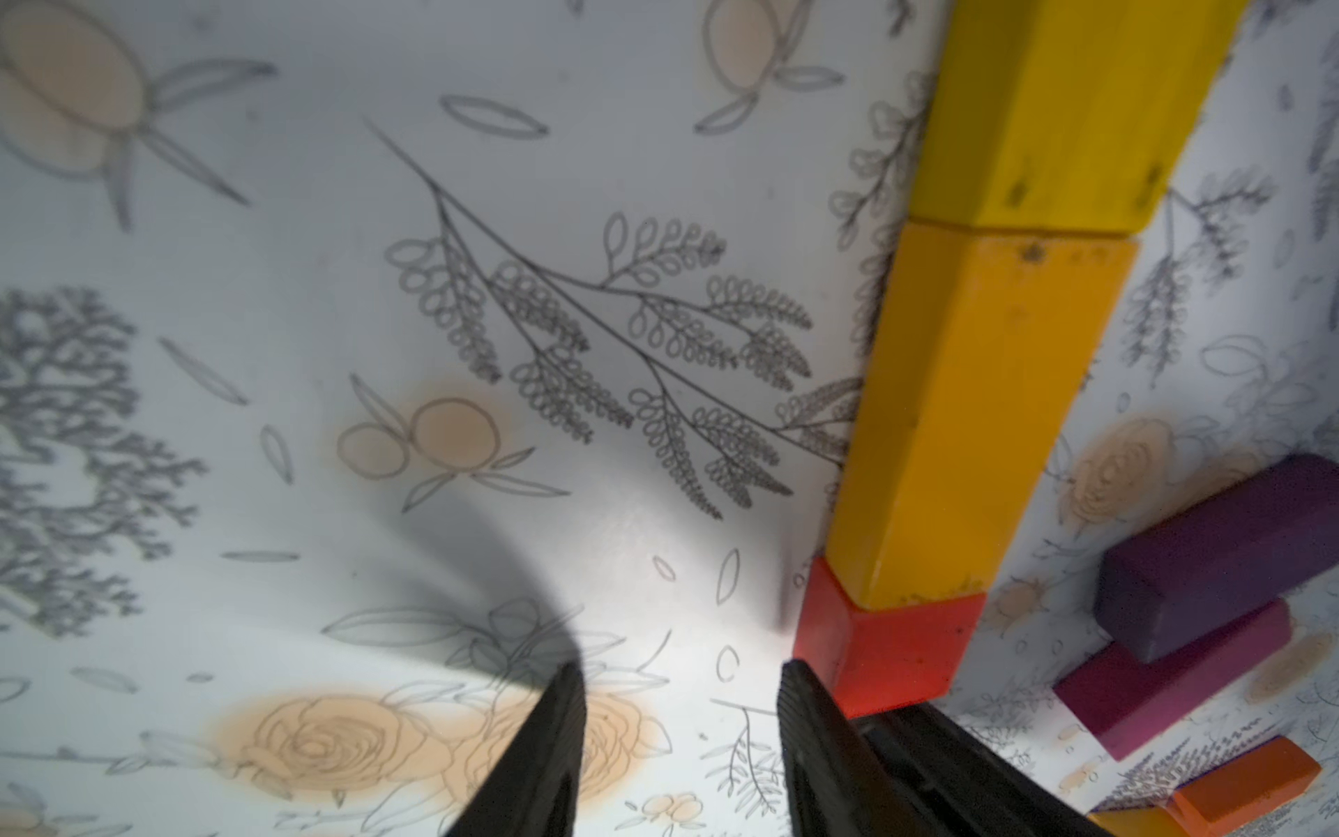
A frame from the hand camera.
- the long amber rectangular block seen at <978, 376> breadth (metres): 0.030
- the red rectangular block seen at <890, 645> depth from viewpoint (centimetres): 9.0
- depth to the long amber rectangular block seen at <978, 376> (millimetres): 66
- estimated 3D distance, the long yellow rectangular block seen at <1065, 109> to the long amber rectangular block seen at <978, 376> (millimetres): 30
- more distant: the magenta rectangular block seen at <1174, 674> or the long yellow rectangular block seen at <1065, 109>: magenta rectangular block
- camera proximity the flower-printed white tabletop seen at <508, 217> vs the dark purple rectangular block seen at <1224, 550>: flower-printed white tabletop
